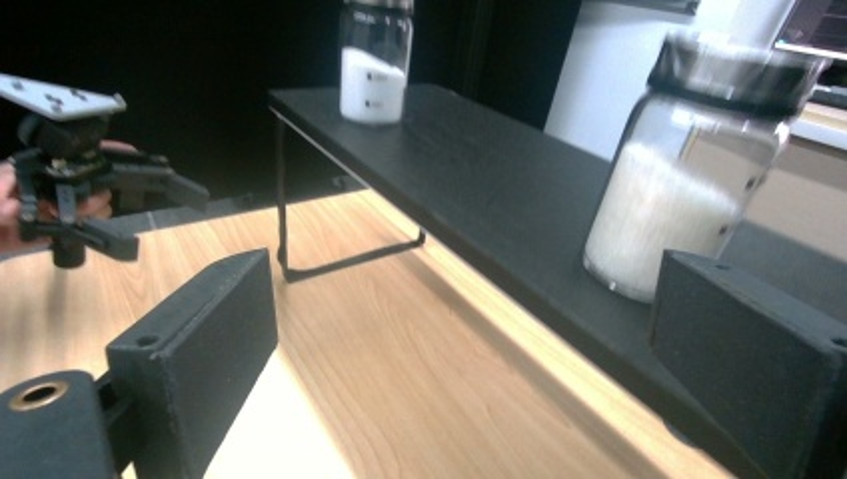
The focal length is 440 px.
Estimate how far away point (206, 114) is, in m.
0.878
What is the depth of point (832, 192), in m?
1.184
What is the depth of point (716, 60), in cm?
18.6
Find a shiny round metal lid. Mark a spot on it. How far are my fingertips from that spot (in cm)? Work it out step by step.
Where the fingertips would meet: pixel (457, 265), depth ≈ 11.2 cm
Shiny round metal lid: pixel (758, 80), depth ≈ 18.2 cm
Ahead = object depth - fingertip depth = 18.2 - 11.2 = 7.0 cm
Right of the fingertips ≈ 13.3 cm
Down from the fingertips ≈ -7.4 cm
Distance = √(ahead² + right² + down²) = √(7.0² + 13.3² + (-7.4)²) = 16.8 cm
